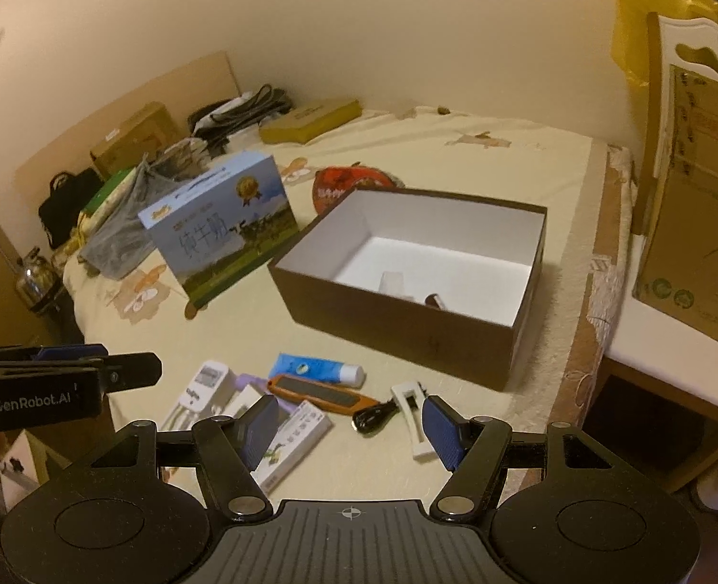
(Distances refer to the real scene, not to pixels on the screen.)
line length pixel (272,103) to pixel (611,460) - 1.789 metres.
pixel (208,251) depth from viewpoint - 0.624 metres.
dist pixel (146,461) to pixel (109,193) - 1.432 metres.
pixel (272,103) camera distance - 1.508 metres.
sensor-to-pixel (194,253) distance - 0.606 metres.
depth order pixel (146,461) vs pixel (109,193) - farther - Pixel (109,193).
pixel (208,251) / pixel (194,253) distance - 0.028 metres.
